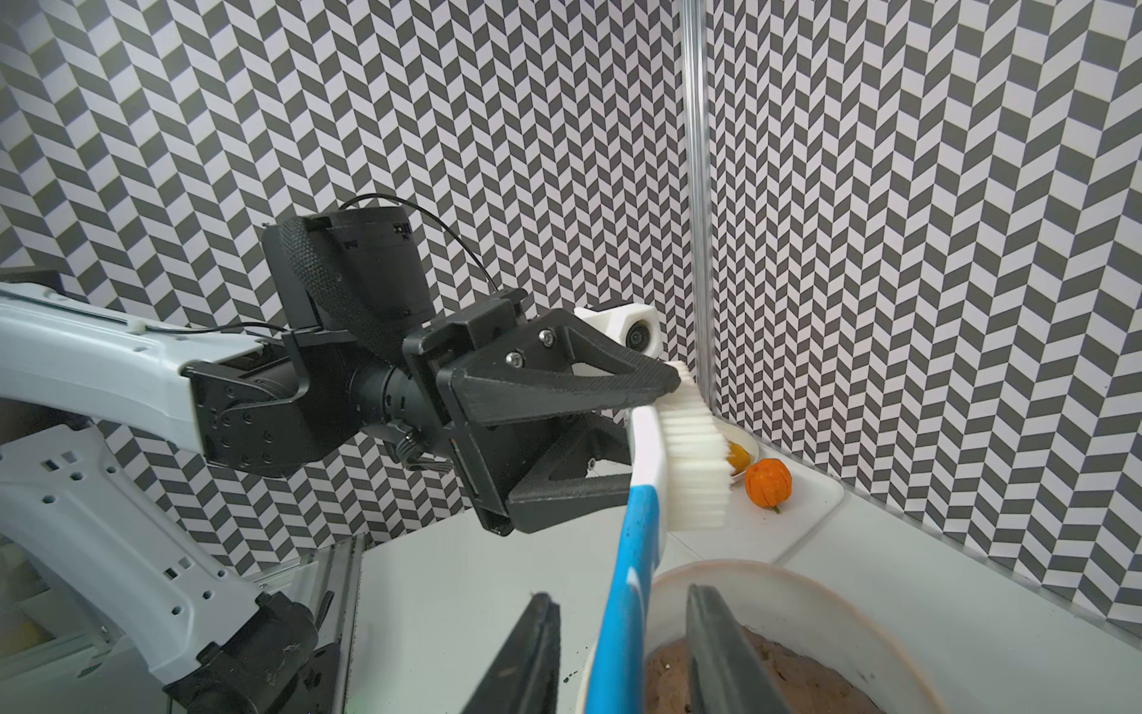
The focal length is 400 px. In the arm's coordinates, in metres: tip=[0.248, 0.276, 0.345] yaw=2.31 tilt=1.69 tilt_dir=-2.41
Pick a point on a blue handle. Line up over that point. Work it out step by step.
Blue handle: pixel (631, 594)
Where the gripper would land: (618, 602)
Offset right in the image ≈ 0.004 m
Offset up in the image ≈ -0.008 m, after correcting for the viewing angle (in raw pixels, the point is above the landing spot)
Image right, in the arm's axes = (cos(yaw), sin(yaw)) = (cos(2.31), sin(2.31)) = (-0.674, 0.739)
Image up, in the arm's axes = (-sin(yaw), cos(yaw)) = (-0.739, -0.674)
Move = offset right × image right + offset up × image up = 0.004 × (-0.674, 0.739) + (-0.008) × (-0.739, -0.674) = (0.003, 0.008) m
Goal = tip + move = (0.248, 0.276) + (0.003, 0.008) = (0.251, 0.284) m
Distance to move = √(0.003² + 0.008²) = 0.009 m
Already lined up (within 0.02 m)? 0.009 < 0.02, so yes
